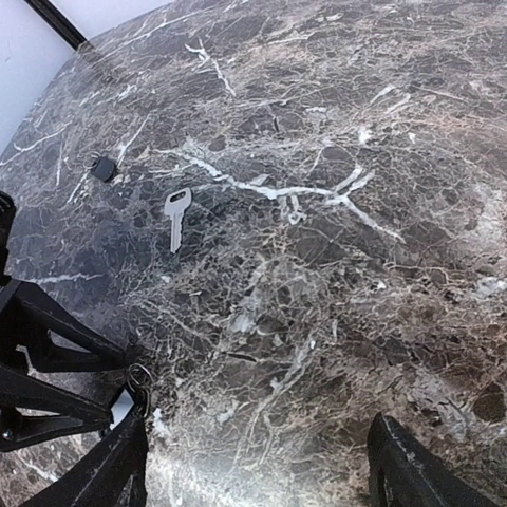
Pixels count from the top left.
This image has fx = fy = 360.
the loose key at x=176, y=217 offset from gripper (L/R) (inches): left by 2.3
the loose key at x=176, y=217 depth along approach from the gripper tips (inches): 7.0
